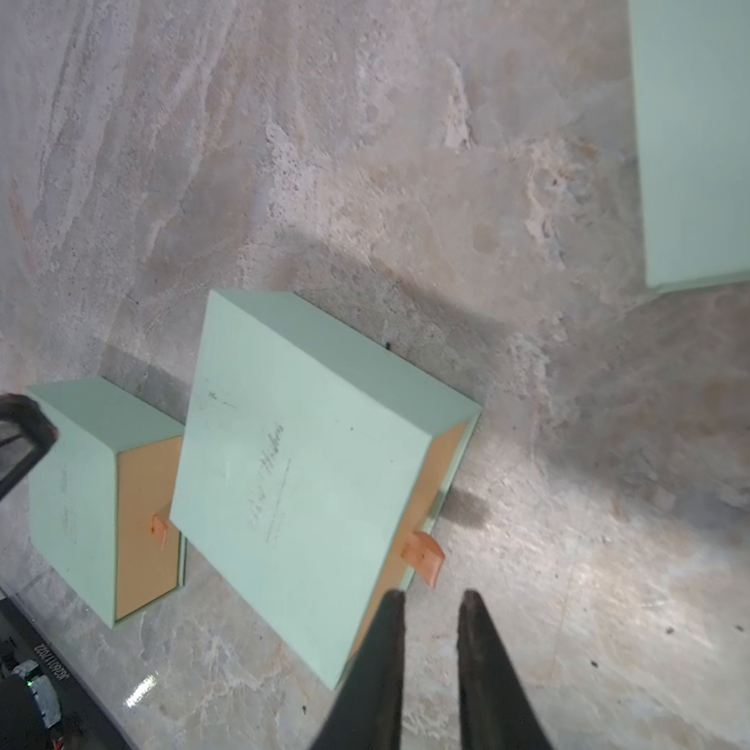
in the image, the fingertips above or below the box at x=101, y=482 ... below
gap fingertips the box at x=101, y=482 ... 0.182 metres
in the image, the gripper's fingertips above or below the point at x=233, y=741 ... above
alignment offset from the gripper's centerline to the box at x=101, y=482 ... left by 0.154 metres, down by 0.039 metres
